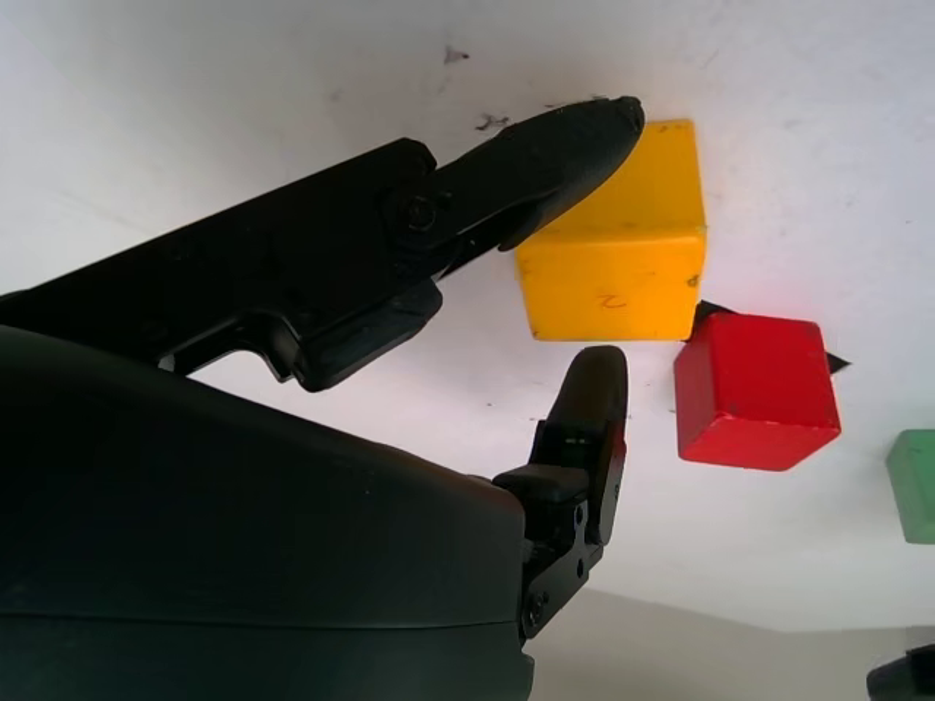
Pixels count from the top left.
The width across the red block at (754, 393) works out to 0.061 m.
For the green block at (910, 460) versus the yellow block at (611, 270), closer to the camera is the yellow block.
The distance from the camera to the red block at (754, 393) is 0.216 m.
